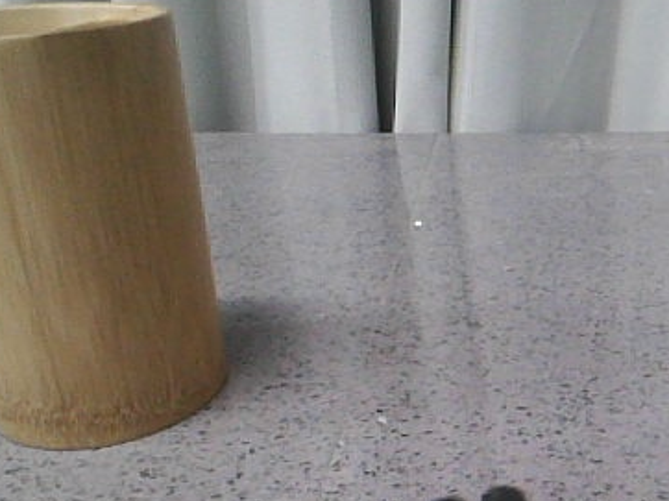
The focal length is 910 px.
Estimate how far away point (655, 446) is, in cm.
29.0
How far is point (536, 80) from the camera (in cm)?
66.4
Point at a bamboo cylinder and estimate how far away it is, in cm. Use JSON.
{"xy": [43, 111], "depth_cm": 24.7}
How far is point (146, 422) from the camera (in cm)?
29.7
